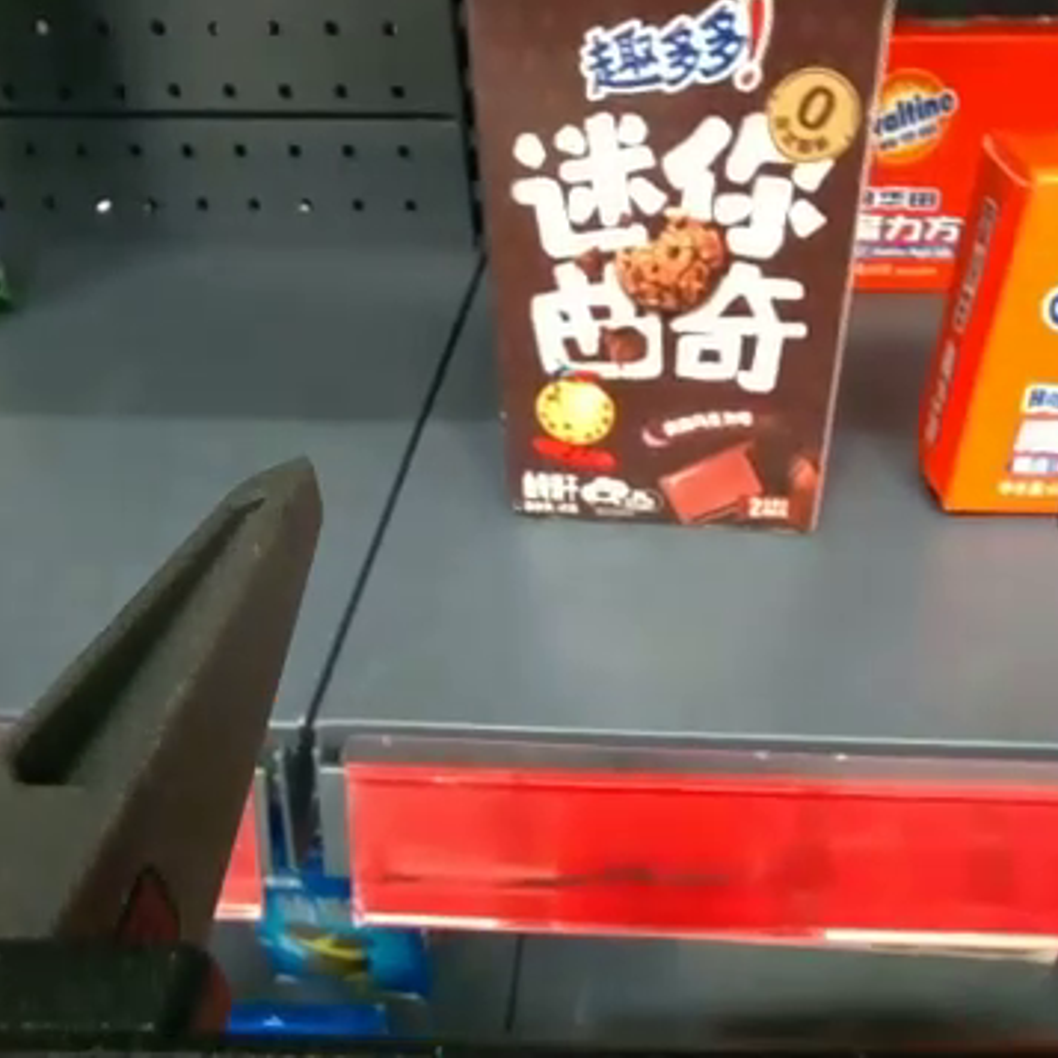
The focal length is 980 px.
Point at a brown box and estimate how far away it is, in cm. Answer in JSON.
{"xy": [671, 99], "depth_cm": 21.0}
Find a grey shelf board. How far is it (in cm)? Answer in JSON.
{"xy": [546, 629], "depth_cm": 24.4}
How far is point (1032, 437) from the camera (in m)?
0.272
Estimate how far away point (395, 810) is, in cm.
22.8
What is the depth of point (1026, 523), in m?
0.283
